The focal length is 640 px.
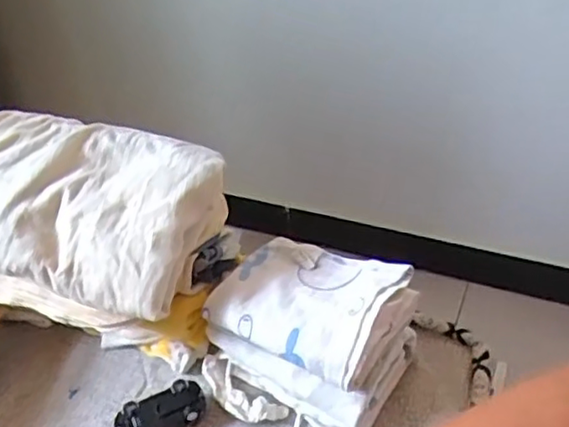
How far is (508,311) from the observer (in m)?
1.186

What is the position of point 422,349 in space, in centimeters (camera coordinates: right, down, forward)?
(10.6, 10.4, 50.2)

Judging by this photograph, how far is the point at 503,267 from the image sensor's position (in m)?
1.157

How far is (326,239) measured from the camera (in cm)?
135.2

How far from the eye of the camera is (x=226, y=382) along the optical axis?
0.483 metres

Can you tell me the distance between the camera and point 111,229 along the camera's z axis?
446 millimetres

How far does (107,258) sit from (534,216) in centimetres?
78.3

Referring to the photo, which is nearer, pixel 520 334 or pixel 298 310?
pixel 298 310

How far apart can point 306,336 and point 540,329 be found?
876 mm

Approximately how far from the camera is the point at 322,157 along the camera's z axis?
43.22 inches

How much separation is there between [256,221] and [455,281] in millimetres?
427

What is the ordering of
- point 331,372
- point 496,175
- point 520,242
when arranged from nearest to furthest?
point 331,372, point 496,175, point 520,242

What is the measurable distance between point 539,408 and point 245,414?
0.663 feet

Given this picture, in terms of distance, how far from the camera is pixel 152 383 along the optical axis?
19.75 inches

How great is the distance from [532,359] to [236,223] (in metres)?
0.630

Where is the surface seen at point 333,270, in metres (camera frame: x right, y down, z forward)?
(0.036, 0.041, 0.471)

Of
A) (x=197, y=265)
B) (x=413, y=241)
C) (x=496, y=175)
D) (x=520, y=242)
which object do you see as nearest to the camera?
(x=197, y=265)

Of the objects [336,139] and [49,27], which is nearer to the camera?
[336,139]

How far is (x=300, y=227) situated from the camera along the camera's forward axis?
1362mm

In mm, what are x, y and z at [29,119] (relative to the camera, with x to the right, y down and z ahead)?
(-214, -79, 522)

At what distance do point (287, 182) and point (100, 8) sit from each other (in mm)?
474

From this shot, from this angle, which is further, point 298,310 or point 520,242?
point 520,242

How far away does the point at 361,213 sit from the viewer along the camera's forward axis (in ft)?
3.976
